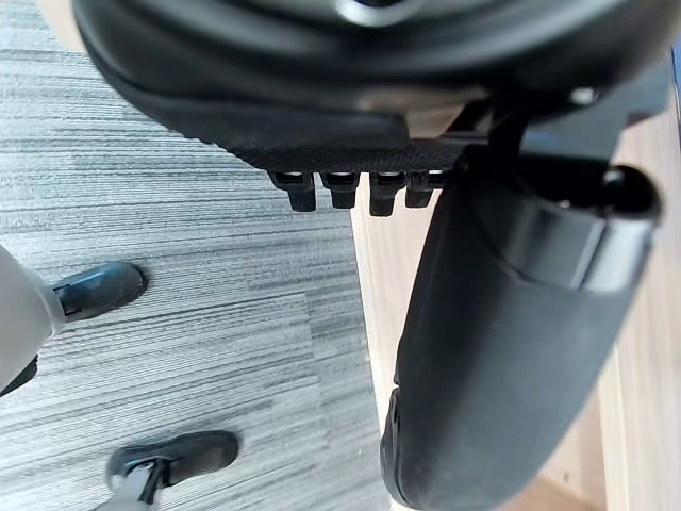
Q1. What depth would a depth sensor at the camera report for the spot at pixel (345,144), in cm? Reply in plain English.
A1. The camera sees the spot at pixel (345,144) at a depth of 6.2 centimeters.

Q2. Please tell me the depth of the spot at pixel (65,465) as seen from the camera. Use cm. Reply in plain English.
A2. Judging by eye, the spot at pixel (65,465) is 46.7 centimeters from the camera.

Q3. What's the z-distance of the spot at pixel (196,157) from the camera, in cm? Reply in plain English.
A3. The distance between the lens and the spot at pixel (196,157) is 54.6 centimeters.

